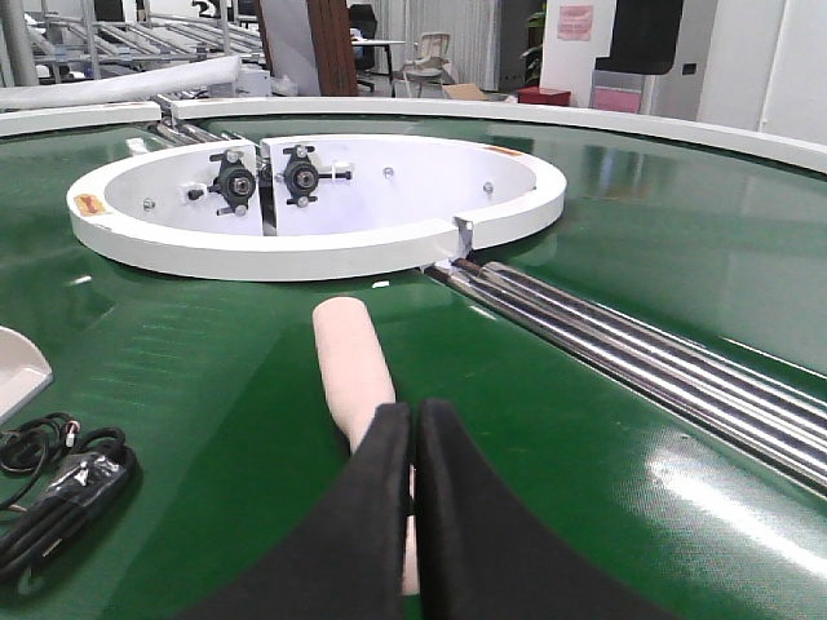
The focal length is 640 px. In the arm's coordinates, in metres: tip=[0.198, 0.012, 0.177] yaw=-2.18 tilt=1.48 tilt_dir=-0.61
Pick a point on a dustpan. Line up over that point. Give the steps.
Dustpan: pixel (23, 367)
Going straight down, the gripper lands: below the picture
Error right in the picture: about -0.272 m
Error up in the picture: about 0.296 m
Picture right, in the arm's axes = (cos(yaw), sin(yaw)) = (cos(-2.18), sin(-2.18)) = (-0.572, -0.820)
Picture up, in the arm's axes = (-sin(yaw), cos(yaw)) = (0.820, -0.572)
Move = error right * picture right + error up * picture up = -0.272 * (-0.572, -0.820) + 0.296 * (0.820, -0.572) = (0.398, 0.054) m
Target = tip + move = (0.198, 0.012) + (0.398, 0.054) = (0.596, 0.066) m
Distance to move = sqrt(0.398^2 + 0.054^2) = 0.402 m
Lined up already (within 0.02 m)? 0.402 >= 0.02, so no
